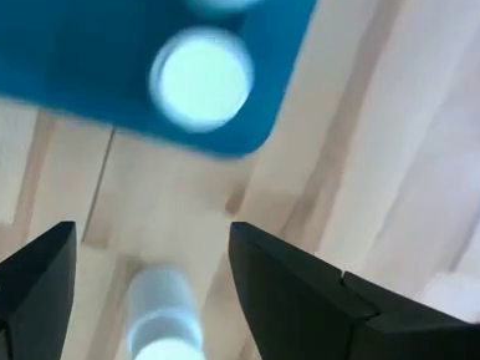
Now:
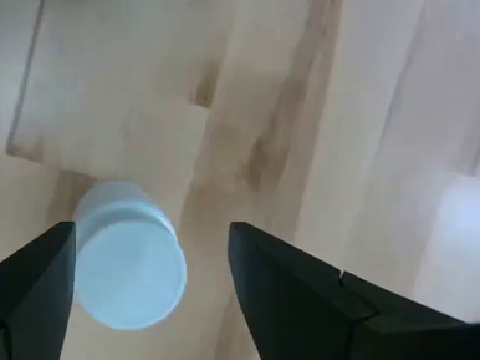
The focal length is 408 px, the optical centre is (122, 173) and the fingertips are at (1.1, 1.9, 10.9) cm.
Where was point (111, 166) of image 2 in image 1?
[157, 254]
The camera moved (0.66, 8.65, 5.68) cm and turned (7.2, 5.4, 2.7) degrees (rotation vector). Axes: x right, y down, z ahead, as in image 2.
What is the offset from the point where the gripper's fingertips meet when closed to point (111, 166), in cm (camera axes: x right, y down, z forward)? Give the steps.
In image 1: (157, 254)
Lens distortion: small
Without the rotation = (157, 254) rotated by (-7.2, -5.4, -2.7) degrees = (124, 308)
Parallax in y = 308 - 166 = 142 px
Pixels from centre = 308 - 173 = 135 px
Depth = (focal length × move down - pixels from centre × move ahead) / parallax = (408 × 8.65 - 135 × 5.68) / 142 = (3529.2 - 766.8) / 142 = 2762.4 / 142 = 19.5 cm
Right of the camera = (x - centre x) × depth / focal length = (111 - 122) × 19.5 / 408 = -0.5 cm
Down from the camera = (y - centre y) × depth / focal length = (166 - 173) × 19.5 / 408 = -0.3 cm
Offset = (right, down, depth) - fingertips = (-0.5, -0.3, 19.5) - (1.1, 1.9, 10.9) = (-1.6, -2.2, 8.6) cm
Would closing now pinch that exact spot? no
